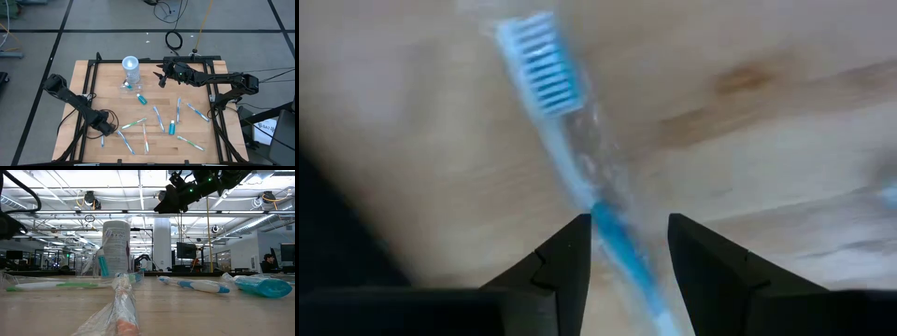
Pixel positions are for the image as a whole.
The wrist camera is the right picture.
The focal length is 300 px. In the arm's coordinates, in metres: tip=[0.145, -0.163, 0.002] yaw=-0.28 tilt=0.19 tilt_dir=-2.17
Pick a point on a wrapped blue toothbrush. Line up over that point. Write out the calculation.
Wrapped blue toothbrush: at (578, 159)
Spot straight below the gripper: (627, 197)
Error right in the image ≈ -0.020 m
Error up in the image ≈ 0.016 m
Image right, in the arm's axes = (cos(yaw), sin(yaw)) = (cos(-0.28), sin(-0.28)) = (0.961, -0.276)
Image up, in the arm's axes = (-sin(yaw), cos(yaw)) = (0.276, 0.961)
Move = error right × image right + error up × image up = -0.020 × (0.961, -0.276) + 0.016 × (0.276, 0.961) = (-0.015, 0.021) m
Goal = tip + move = (0.145, -0.163) + (-0.015, 0.021) = (0.130, -0.142) m
Distance to move = √((-0.015)² + 0.021²) = 0.026 m
Already lined up (within 0.02 m)? 0.026 ≥ 0.02, so no
